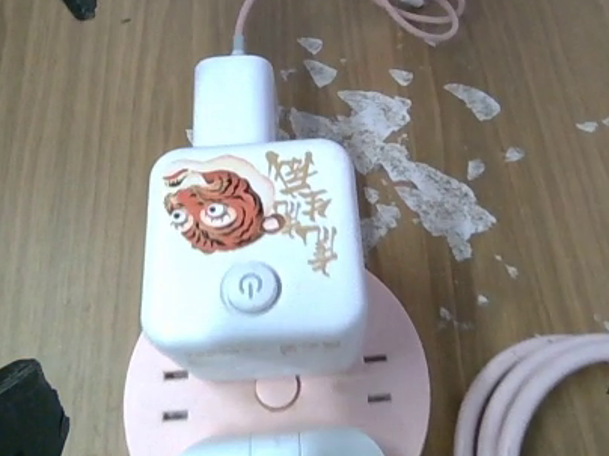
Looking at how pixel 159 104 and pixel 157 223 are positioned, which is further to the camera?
pixel 159 104

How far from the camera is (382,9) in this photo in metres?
0.29

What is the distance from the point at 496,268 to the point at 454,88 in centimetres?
8.8

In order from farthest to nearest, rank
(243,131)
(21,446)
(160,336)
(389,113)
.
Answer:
(389,113), (243,131), (160,336), (21,446)

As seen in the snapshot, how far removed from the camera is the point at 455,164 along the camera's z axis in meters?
0.26

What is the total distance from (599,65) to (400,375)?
18.3 centimetres

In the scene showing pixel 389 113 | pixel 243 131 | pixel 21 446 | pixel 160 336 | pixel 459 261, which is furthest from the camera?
pixel 389 113

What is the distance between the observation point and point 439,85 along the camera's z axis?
0.885 feet

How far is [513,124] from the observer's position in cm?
26.1

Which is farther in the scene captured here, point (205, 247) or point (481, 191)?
point (481, 191)

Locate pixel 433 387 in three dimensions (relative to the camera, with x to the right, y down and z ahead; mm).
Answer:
(48, 59, 222)

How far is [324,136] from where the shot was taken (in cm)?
26.2

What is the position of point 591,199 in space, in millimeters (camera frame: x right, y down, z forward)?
(123, -12, 246)

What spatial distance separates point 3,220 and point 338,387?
0.16 m

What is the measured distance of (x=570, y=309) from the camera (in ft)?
0.76

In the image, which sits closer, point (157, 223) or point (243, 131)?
point (157, 223)

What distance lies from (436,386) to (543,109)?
0.14 meters

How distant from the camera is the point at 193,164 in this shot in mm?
162

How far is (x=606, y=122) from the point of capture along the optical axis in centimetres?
25.9

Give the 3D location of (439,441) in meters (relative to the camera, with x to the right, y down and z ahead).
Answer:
(0.049, 0.077, 0.215)

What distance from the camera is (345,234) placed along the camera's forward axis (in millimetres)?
152

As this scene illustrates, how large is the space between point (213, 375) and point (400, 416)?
0.201ft

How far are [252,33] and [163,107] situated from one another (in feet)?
0.19
